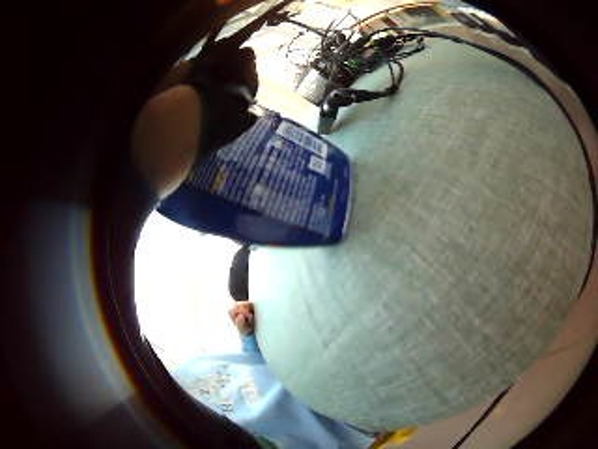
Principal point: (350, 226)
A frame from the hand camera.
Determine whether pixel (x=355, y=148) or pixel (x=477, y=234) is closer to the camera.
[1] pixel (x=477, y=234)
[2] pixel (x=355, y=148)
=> [1] pixel (x=477, y=234)
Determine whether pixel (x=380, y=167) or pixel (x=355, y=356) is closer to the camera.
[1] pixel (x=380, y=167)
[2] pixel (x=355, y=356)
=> [2] pixel (x=355, y=356)
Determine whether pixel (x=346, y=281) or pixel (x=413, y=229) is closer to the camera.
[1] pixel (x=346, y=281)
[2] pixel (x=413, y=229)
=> [2] pixel (x=413, y=229)
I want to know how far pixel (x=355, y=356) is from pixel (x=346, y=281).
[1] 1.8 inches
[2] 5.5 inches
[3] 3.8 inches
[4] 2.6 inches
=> [1] 1.8 inches
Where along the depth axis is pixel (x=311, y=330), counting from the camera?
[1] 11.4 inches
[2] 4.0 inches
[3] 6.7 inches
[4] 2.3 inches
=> [2] 4.0 inches
